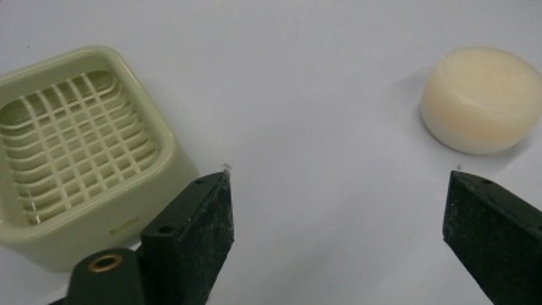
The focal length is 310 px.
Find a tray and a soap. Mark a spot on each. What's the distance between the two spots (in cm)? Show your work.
Tray: at (80, 155), depth ≈ 17.1 cm
Soap: at (484, 99), depth ≈ 16.9 cm
Offset in the image plane ≈ 22.3 cm
Depth offset = 17.1 - 16.9 = 0.2 cm
Straight-line distance = √(offset in the image plane² + depth offset²) = √(22.3² + 0.2²) = 22.3 cm
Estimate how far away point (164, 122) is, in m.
0.16
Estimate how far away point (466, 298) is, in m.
0.14
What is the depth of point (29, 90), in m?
0.19
